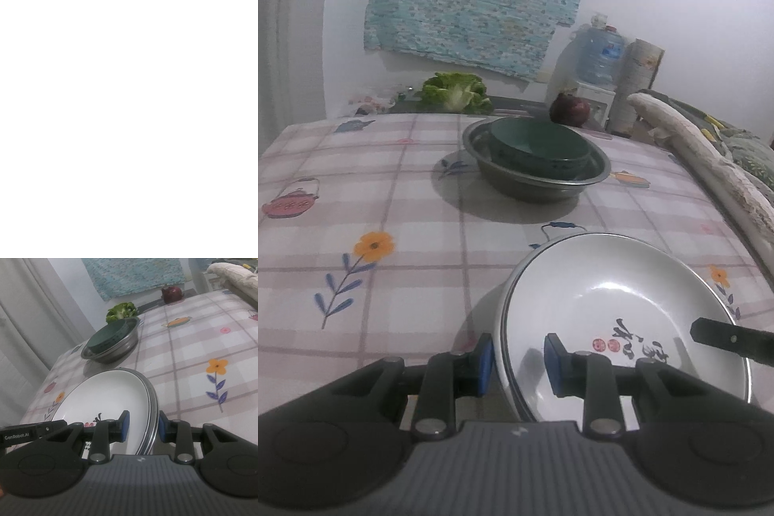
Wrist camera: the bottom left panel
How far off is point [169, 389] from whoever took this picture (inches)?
The camera is separated from point [169, 389] by 8.0in.
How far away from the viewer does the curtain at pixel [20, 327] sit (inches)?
In this image, the depth of the curtain at pixel [20, 327] is roughly 43.7in.
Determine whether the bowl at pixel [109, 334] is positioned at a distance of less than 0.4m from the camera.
yes
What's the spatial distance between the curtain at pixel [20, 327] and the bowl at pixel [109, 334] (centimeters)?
Measured point to point, the curtain at pixel [20, 327] and the bowl at pixel [109, 334] are 140.4cm apart.
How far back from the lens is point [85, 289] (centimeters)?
Point [85, 289] appears at a camera distance of 165.2cm.
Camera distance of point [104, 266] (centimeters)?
Point [104, 266] appears at a camera distance of 153.1cm.
